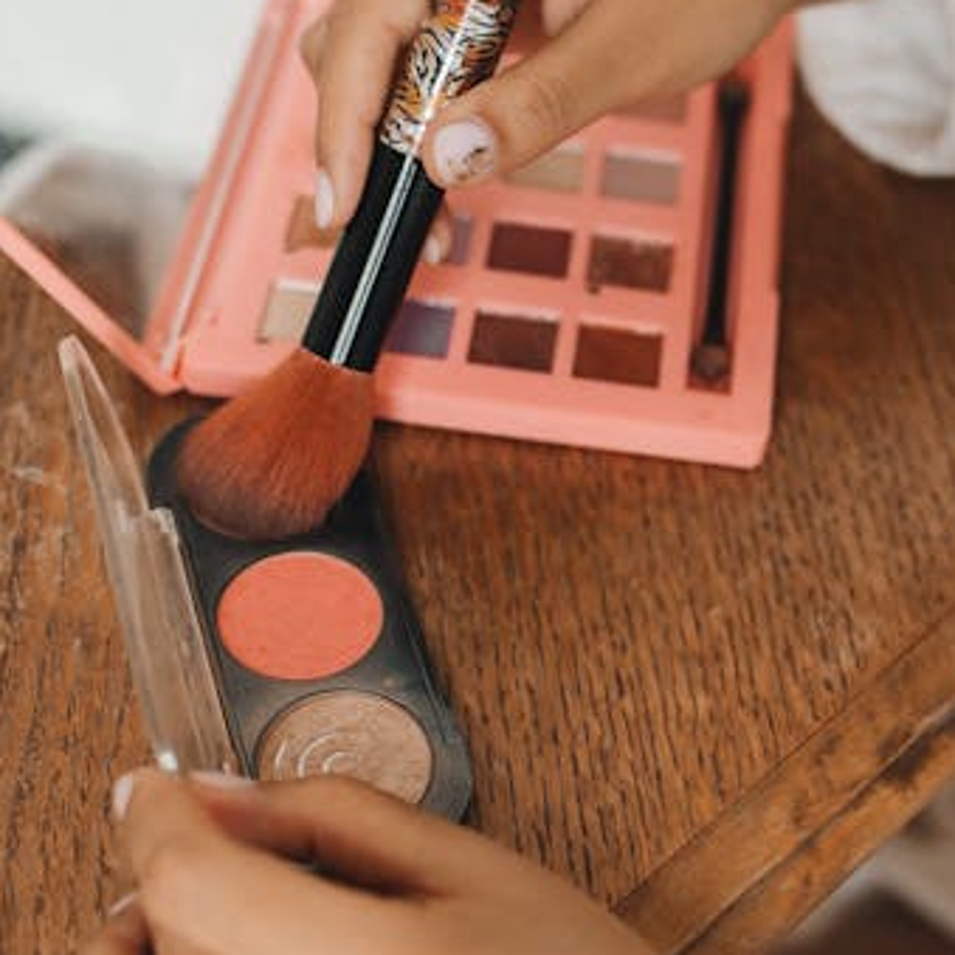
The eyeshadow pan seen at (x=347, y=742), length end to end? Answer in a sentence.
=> I'd say 0.034 m.
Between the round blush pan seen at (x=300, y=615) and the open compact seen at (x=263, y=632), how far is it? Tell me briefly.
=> ~0.009 m
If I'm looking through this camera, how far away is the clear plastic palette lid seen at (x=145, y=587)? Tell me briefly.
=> Somewhere near 0.515 m.
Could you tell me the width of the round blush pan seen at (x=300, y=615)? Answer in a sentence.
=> It's about 0.034 m across.
